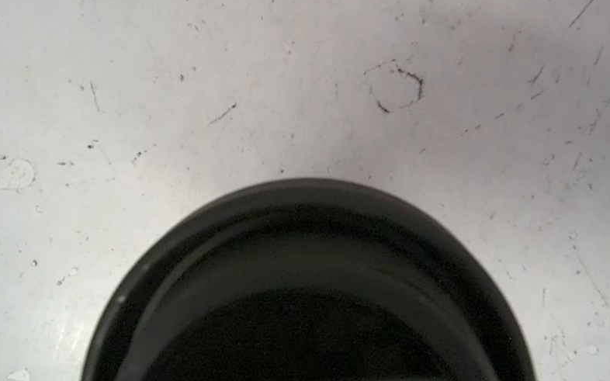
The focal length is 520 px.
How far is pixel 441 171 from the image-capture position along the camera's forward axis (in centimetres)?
22.0

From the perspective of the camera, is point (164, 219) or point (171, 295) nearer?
point (171, 295)

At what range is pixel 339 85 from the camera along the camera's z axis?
0.218 meters

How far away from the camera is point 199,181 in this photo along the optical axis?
0.725 ft

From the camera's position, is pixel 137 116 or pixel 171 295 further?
pixel 137 116

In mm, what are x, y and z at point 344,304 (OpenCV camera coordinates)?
(7, 18, 89)

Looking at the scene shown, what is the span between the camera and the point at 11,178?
22.1 centimetres

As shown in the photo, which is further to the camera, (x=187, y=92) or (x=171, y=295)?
(x=187, y=92)

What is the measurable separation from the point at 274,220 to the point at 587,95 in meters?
0.179

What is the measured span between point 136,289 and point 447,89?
0.525ft

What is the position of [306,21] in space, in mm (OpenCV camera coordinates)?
(0, -67, 217)

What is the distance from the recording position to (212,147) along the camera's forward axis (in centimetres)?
22.0

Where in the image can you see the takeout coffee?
(312, 330)

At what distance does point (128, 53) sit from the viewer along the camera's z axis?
0.715ft

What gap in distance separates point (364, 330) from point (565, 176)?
6.56 inches

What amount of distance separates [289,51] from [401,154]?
0.204 feet

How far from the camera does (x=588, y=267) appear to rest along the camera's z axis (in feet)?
0.730

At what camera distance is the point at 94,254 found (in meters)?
0.223
